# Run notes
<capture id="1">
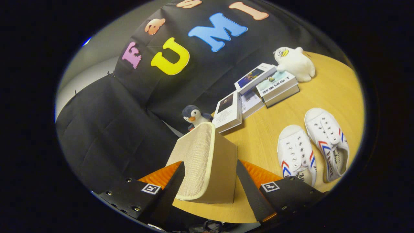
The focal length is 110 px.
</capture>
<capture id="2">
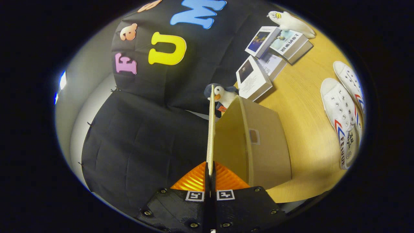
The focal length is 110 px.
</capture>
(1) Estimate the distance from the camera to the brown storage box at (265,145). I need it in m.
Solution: 0.21 meters
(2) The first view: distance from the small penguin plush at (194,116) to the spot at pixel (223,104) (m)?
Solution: 0.18 meters
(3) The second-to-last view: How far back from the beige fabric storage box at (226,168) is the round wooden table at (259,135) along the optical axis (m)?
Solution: 0.07 meters
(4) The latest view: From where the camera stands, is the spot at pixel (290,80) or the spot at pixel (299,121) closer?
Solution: The spot at pixel (299,121)
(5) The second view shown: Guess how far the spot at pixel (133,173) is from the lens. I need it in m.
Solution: 0.60 meters
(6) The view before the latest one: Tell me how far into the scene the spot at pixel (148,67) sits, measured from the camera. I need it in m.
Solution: 0.73 meters
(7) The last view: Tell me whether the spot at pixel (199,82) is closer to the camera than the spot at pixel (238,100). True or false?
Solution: False
